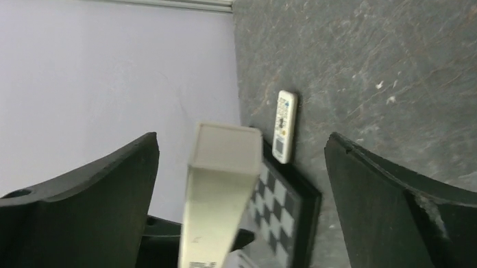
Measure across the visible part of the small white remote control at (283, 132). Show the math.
Physical span ≈ 13.0 cm
Endpoints: (280, 161), (288, 93)
Apparent span = √((288 − 280)² + (161 − 93)²) = 68 px
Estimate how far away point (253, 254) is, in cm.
73.6
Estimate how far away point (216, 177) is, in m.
0.12
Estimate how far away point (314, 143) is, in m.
0.48
